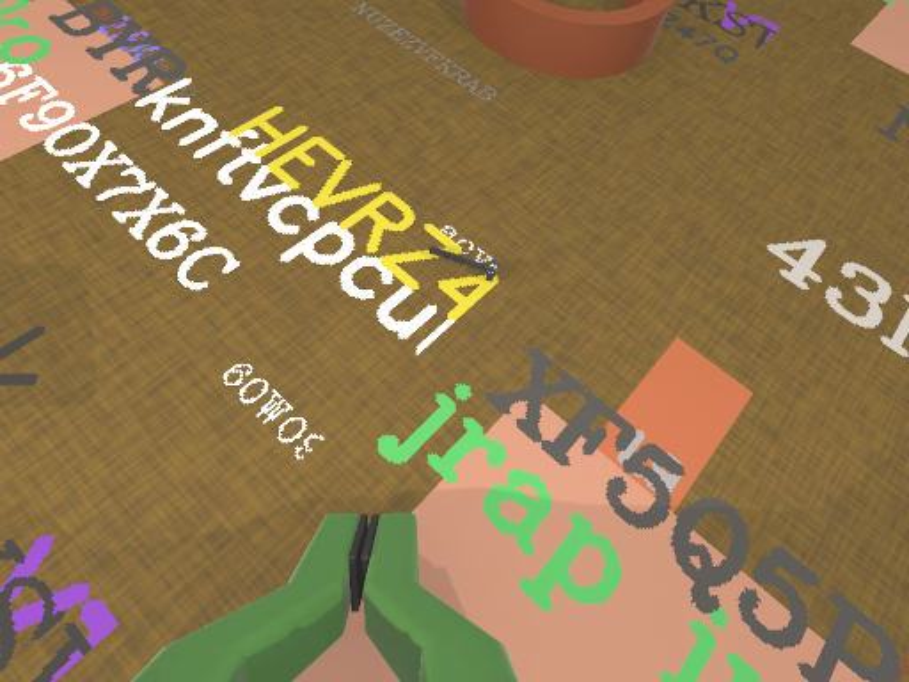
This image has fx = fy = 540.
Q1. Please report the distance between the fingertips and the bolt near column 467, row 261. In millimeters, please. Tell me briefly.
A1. 91 millimetres away.

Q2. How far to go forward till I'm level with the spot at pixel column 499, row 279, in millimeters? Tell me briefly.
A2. 65 millimetres forward.

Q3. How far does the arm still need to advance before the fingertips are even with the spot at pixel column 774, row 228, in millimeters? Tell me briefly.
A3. About 93 millimetres.

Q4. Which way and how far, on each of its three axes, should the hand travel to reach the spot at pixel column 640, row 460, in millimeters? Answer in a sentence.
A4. Move 74 millimetres to the right, 7 millimetres up and 28 millimetres forward.

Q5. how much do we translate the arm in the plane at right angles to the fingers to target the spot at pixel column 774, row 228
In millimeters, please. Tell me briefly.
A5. Roughly 143 millimetres to the right and 71 millimetres up.

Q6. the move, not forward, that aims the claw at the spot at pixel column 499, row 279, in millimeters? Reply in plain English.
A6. Needs 36 millimetres to the right and 55 millimetres up to point at the spot at pixel column 499, row 279.

